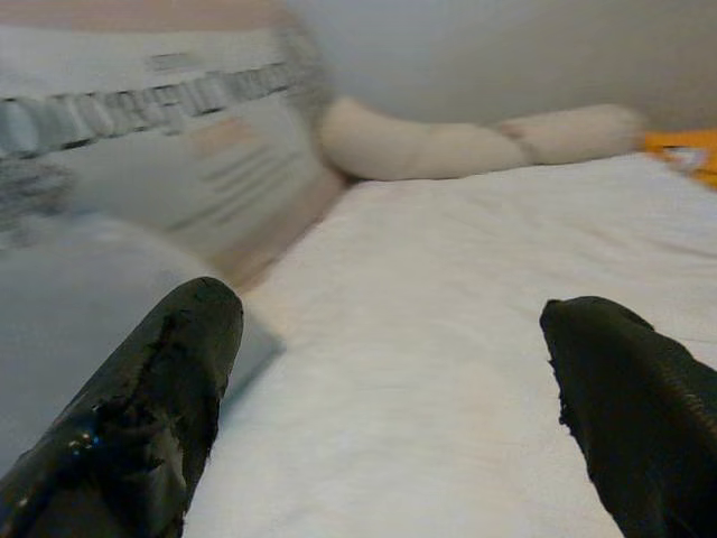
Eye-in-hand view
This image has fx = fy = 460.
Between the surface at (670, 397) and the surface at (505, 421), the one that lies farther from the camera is the surface at (505, 421).
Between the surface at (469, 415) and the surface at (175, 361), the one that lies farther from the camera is the surface at (469, 415).
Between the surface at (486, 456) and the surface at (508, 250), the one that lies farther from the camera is the surface at (508, 250).
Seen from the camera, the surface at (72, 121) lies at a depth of 50.2 cm.
